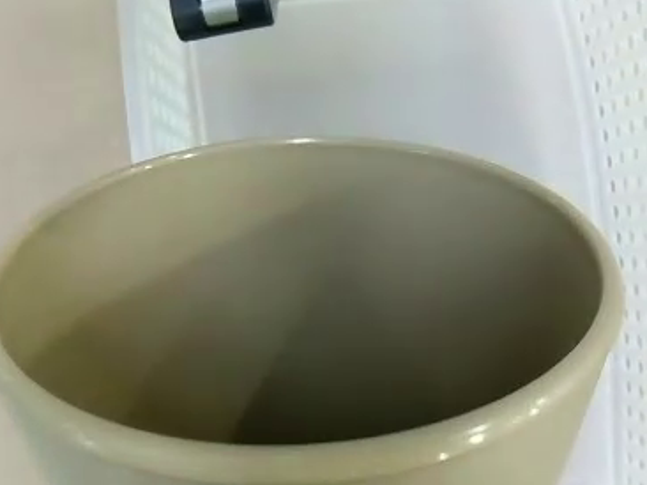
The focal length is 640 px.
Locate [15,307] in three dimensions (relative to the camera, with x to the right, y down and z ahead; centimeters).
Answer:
(-4.3, 0.8, 8.2)

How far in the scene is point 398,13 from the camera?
31.7 centimetres

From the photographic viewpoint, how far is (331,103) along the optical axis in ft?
1.020

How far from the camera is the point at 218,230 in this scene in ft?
0.378

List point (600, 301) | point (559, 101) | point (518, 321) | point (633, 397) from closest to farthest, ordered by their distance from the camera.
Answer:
point (600, 301) < point (518, 321) < point (633, 397) < point (559, 101)

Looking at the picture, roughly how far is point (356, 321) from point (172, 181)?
4.4 cm

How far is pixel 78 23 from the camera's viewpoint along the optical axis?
1.045 ft

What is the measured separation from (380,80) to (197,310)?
223mm

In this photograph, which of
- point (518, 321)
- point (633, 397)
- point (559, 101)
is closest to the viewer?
point (518, 321)

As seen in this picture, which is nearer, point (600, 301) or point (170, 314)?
point (600, 301)

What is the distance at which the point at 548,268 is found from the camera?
0.311 feet

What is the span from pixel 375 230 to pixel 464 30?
0.769 feet

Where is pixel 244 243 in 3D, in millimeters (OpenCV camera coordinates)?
(-14, 0, 117)

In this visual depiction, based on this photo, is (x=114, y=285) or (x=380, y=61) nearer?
(x=114, y=285)

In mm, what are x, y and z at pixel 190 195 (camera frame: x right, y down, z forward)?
(-23, -8, 111)

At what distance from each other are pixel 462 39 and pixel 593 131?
81 millimetres

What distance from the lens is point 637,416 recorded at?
0.924 feet

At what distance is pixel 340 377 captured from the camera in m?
0.127

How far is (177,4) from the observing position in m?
0.162

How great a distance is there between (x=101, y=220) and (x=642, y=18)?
0.235 metres

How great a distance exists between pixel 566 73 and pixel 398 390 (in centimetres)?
24.7

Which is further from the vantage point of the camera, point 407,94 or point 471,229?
point 407,94

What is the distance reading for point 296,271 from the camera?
120 mm
